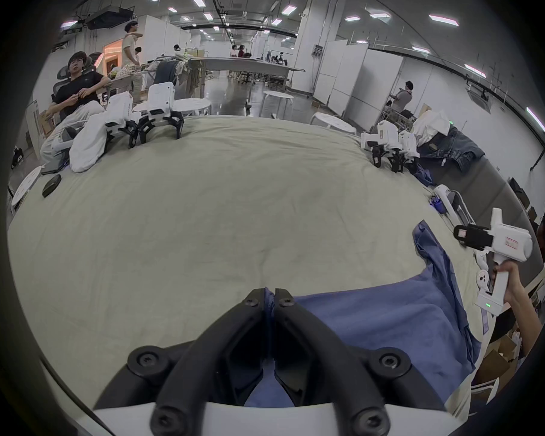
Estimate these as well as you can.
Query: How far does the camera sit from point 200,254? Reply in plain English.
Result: The z-distance from the camera to point 200,254 is 22.4cm.
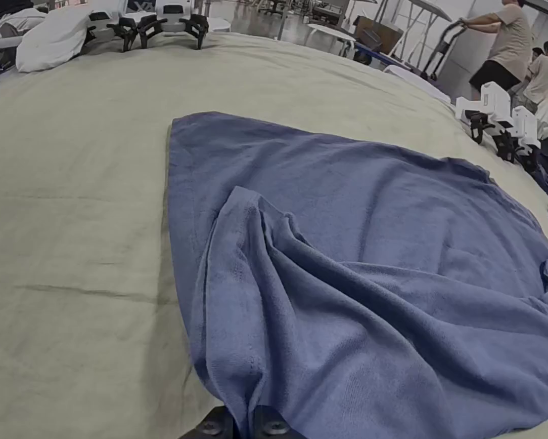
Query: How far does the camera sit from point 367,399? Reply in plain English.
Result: The z-distance from the camera to point 367,399 is 13.2cm.
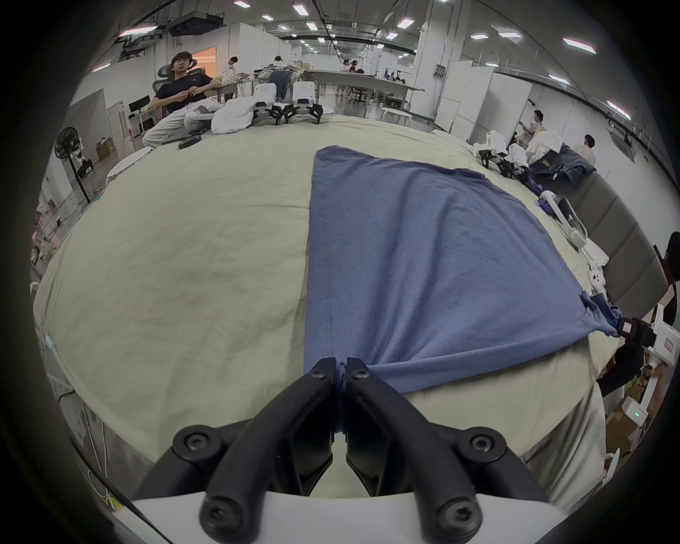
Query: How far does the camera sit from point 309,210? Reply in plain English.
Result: The z-distance from the camera to point 309,210 is 26.6cm.
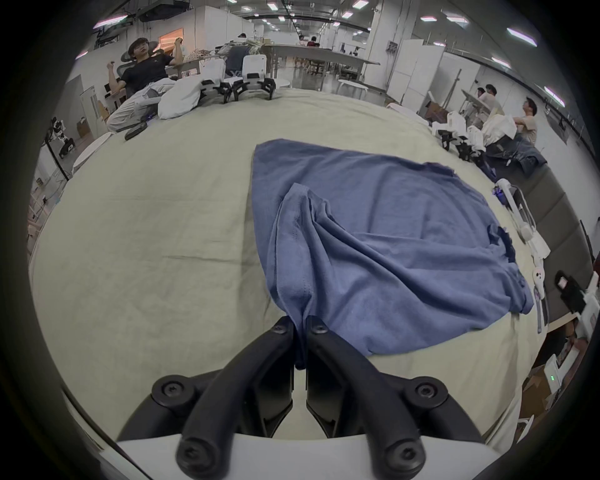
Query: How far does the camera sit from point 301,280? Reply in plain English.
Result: The z-distance from the camera to point 301,280 is 13.1cm.
